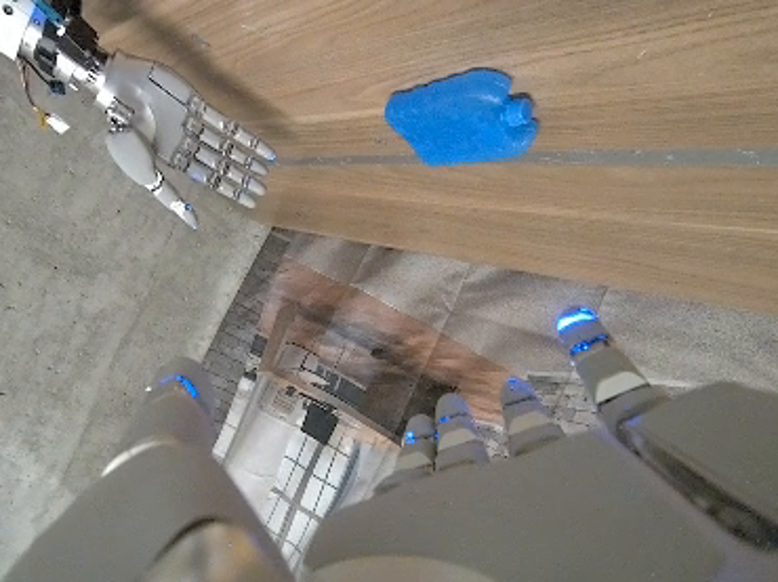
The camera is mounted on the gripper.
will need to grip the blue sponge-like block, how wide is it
79 mm.

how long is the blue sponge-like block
126 mm.

